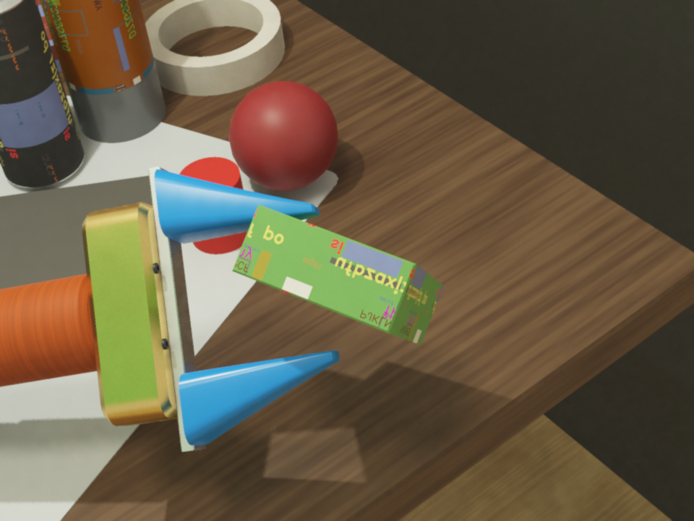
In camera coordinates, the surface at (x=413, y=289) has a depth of 469 millimeters.
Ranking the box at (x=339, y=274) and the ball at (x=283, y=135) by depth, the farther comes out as the ball.
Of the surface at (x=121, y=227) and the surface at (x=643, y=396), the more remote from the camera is the surface at (x=643, y=396).
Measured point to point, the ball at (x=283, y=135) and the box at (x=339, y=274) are 224 millimeters apart.
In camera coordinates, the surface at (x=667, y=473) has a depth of 1175 millimeters.
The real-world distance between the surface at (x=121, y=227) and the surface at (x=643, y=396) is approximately 760 millimeters.
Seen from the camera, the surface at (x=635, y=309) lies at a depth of 619 millimeters.
